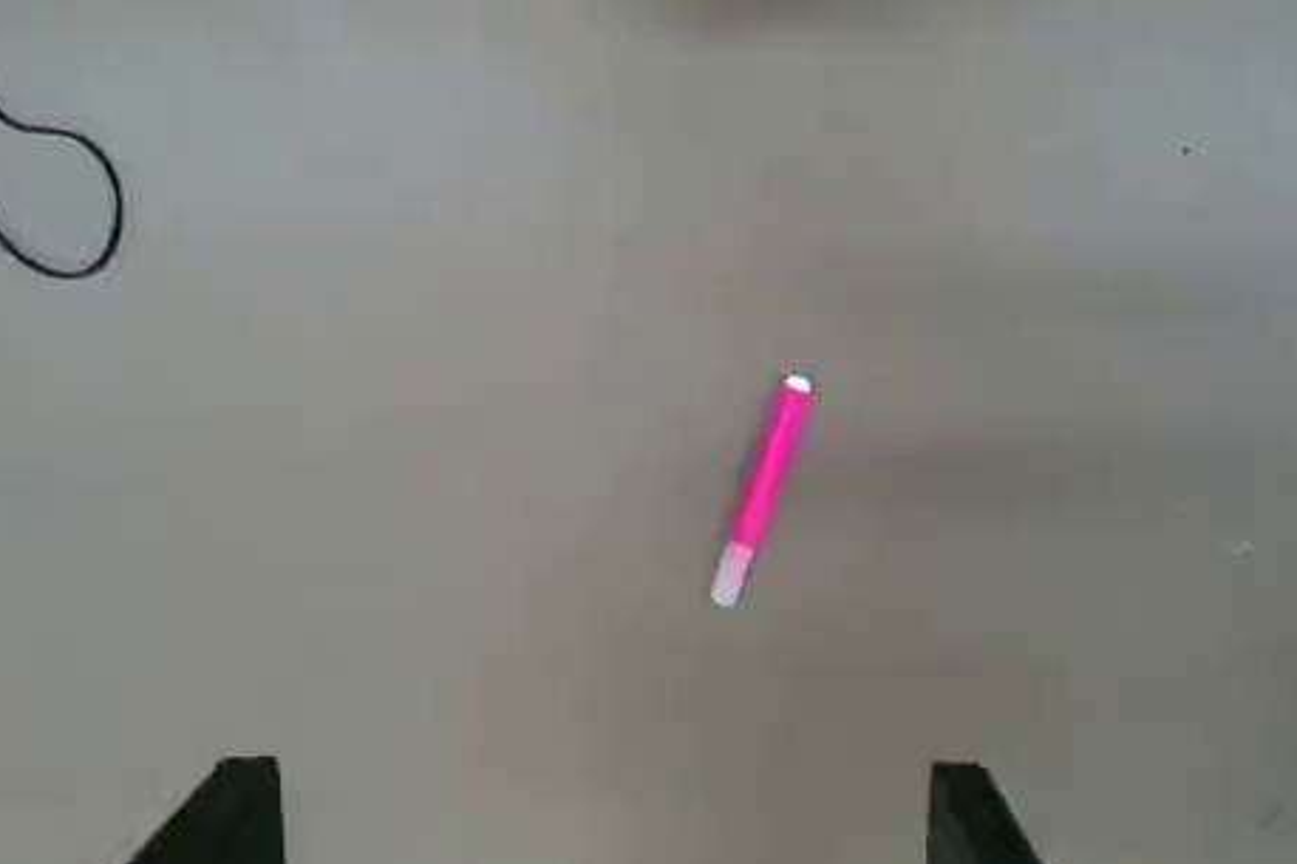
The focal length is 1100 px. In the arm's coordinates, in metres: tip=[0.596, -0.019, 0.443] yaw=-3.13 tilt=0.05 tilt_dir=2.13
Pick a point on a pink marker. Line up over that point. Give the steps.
Pink marker: at (794, 392)
Spot straight below the gripper: (647, 376)
Gap right in the image ≈ 0.078 m
Gap up in the image ≈ -0.009 m
Image right, in the arm's axes = (cos(yaw), sin(yaw)) = (cos(-3.13), sin(-3.13)) = (-1.000, -0.012)
Image up, in the arm's axes = (-sin(yaw), cos(yaw)) = (0.012, -1.000)
Move = gap right × image right + gap up × image up = 0.078 × (-1.000, -0.012) + (-0.009) × (0.012, -1.000) = (-0.078, 0.008) m
Target = tip + move = (0.596, -0.019) + (-0.078, 0.008) = (0.518, -0.011) m
Distance to move = √((-0.078)² + 0.008²) = 0.078 m
Lined up before the move (within 0.02 m)? 0.078 ≥ 0.02, so no
